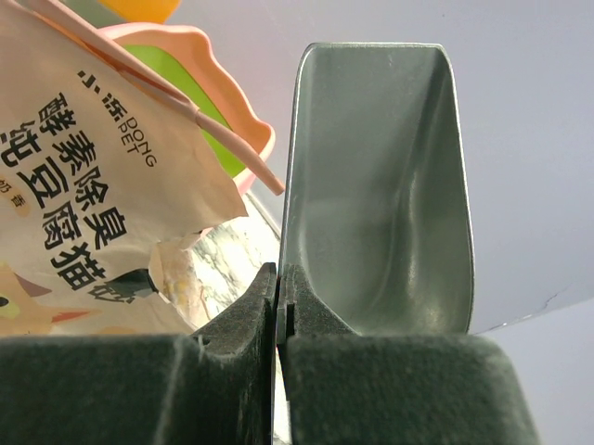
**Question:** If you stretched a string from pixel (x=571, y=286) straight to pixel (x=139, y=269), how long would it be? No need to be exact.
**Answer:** 81 centimeters

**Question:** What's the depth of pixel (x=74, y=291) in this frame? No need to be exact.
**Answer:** 23 centimeters

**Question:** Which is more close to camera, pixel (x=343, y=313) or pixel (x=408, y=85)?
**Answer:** pixel (x=408, y=85)

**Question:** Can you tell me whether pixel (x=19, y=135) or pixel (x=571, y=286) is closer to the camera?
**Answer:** pixel (x=19, y=135)

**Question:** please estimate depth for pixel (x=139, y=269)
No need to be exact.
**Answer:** 23 centimeters

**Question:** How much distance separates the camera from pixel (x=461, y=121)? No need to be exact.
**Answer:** 63 centimeters

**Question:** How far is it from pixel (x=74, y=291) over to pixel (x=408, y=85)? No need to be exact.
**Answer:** 23 centimeters

